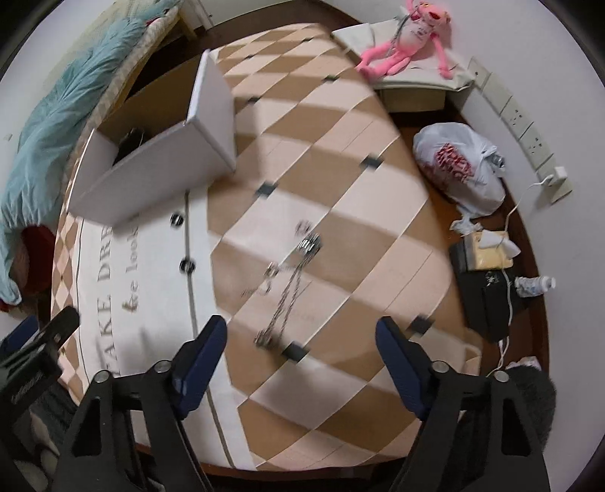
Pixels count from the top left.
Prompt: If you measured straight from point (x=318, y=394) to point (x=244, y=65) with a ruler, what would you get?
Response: 36.9 cm

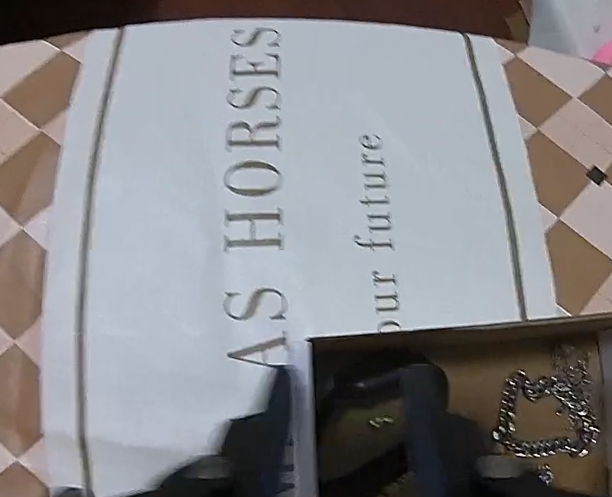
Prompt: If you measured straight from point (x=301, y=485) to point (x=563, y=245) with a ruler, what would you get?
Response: 19.9 cm

